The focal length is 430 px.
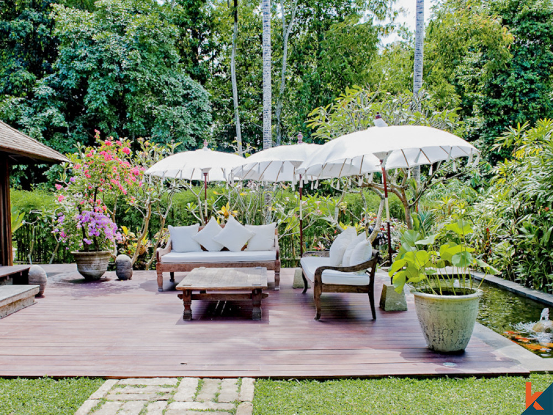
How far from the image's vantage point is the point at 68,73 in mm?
14273

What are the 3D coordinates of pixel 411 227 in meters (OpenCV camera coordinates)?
(2.46, 0.36, 7.84)

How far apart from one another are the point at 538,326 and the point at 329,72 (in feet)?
44.3

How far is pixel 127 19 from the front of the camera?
1459cm

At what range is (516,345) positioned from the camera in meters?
4.09

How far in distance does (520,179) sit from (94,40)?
1310 centimetres

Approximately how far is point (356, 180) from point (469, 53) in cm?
1268

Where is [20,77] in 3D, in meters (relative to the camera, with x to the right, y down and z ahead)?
(-8.90, -4.52, 14.97)

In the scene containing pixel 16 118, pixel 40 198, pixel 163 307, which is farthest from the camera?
pixel 16 118

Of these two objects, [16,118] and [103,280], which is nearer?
[103,280]

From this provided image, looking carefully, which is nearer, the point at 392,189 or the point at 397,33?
the point at 392,189

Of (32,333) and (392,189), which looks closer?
(32,333)

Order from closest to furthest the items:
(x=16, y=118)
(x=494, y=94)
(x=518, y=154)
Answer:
(x=518, y=154) < (x=16, y=118) < (x=494, y=94)

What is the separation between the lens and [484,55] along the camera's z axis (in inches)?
688

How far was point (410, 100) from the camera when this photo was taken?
26.8 ft

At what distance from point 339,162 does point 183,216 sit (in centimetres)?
500

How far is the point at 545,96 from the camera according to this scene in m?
16.7

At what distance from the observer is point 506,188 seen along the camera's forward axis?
7.40 m

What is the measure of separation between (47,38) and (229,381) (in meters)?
17.1

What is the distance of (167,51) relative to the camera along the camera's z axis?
604 inches

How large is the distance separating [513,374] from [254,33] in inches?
722

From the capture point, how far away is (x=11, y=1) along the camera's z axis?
16.1m

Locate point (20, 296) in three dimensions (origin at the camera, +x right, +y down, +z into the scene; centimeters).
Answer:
(-331, 115, 557)
